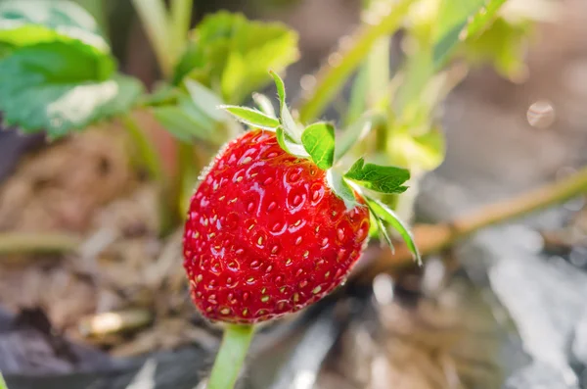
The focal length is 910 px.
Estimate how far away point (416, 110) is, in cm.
21.2
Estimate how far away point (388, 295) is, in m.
0.214
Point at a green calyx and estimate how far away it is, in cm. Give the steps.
Pixel: (332, 156)
Edges: (253, 97), (420, 260)
Size in the image = √((420 − 253)² + (260 − 97)²) = 233 px
Actual size ≈ 3.7 cm
Distance = focal length × actual size / size in the image = 910 × 3.7 / 233 = 14.5 cm
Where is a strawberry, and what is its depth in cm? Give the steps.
Pixel: (282, 217)
Edges: (198, 307), (366, 122)
Size in the image = √((366 − 198)² + (307 − 122)²) = 250 px
Actual size ≈ 4.1 cm
Distance = focal length × actual size / size in the image = 910 × 4.1 / 250 = 14.9 cm
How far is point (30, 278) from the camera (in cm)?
20.7
